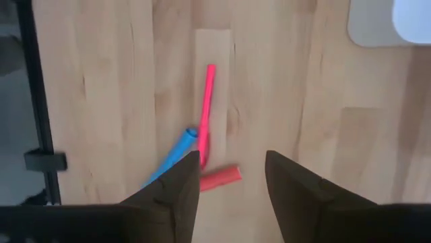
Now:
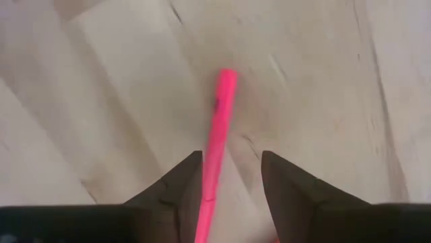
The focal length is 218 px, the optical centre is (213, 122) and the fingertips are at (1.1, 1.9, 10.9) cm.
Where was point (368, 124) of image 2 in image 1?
[291, 126]
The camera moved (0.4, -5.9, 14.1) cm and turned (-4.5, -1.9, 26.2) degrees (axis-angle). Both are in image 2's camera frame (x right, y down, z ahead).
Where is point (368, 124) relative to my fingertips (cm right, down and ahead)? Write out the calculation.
Match in image 1: (291, 126)
Lens distortion: small
Corrected for the turn = (291, 126) rotated by (4.5, 1.9, -26.2) degrees = (289, 72)
Disparity in x = 289 - 368 = -79 px
Pixels from centre = 289 - 213 = 76 px
Depth = (focal length * move right - pixels from centre * move ahead) / disparity = (218 * 0.4 - 76 * 14.1) / (-79) = (87.2 - 1071.6) / (-79) = -984.4 / (-79) = 12.5 cm
Right of the camera = (x - centre x) * depth / focal length = (368 - 213) * 12.5 / 218 = 8.9 cm
Down from the camera = (y - centre y) * depth / focal length = (124 - 122) * 12.5 / 218 = 0.1 cm
From the fingertips = (right, down, depth) - fingertips = (8.9, 0.1, 12.5) - (1.1, 1.9, 10.9) = (7.8, -1.8, 1.6) cm
Is that point where the fingertips would close? no
